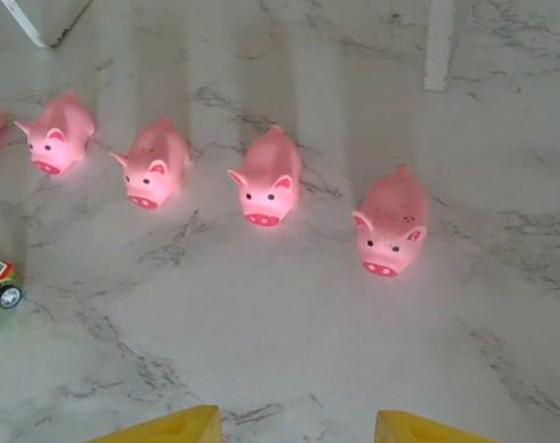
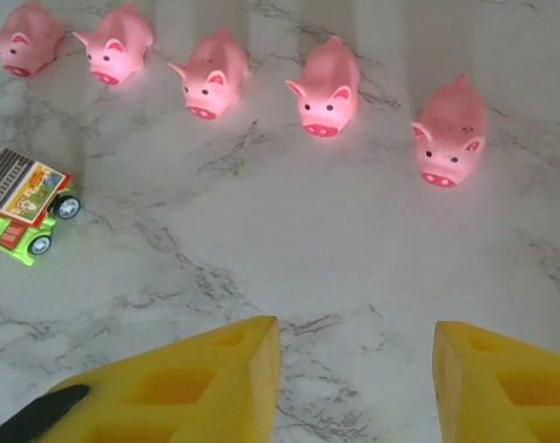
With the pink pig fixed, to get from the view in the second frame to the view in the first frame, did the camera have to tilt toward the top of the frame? Yes
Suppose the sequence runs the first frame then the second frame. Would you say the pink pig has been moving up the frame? Yes
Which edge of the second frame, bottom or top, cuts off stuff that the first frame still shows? Top
